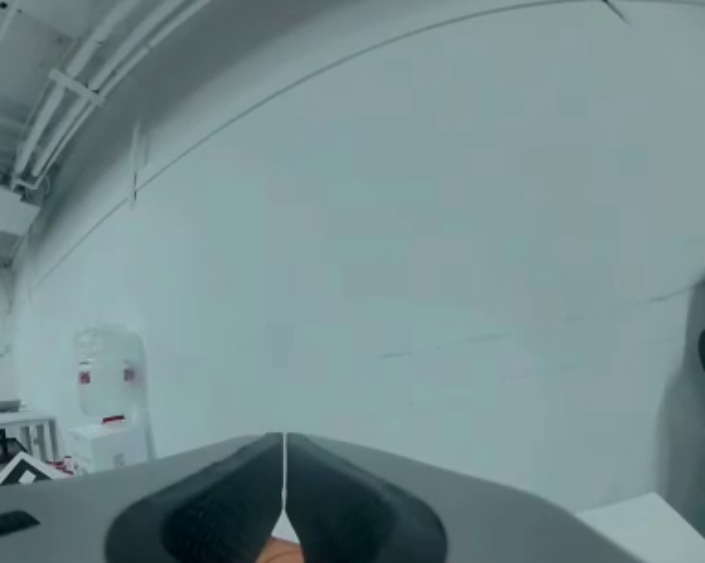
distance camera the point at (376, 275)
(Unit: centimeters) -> 78.2 centimeters
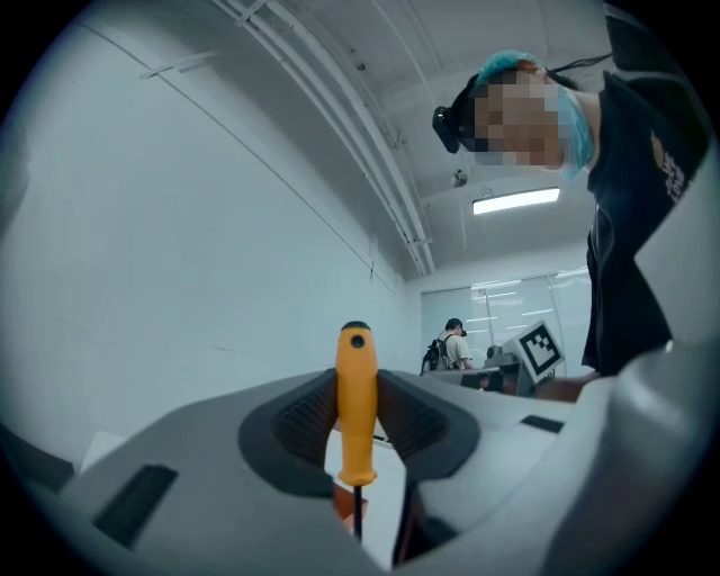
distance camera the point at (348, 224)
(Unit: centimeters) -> 172.3 centimeters
